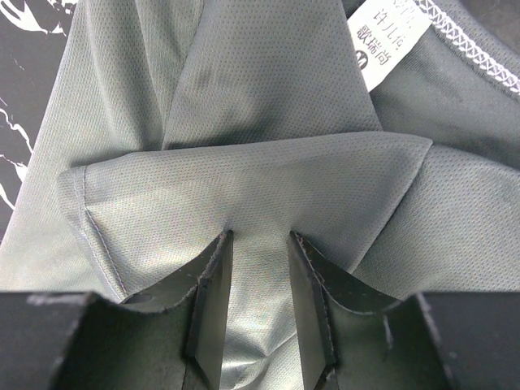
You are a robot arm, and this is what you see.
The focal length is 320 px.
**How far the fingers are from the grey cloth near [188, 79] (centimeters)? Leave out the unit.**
7.6

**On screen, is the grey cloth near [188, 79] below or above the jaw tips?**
above

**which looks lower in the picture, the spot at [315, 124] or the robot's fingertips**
the robot's fingertips

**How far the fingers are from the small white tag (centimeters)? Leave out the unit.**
9.9

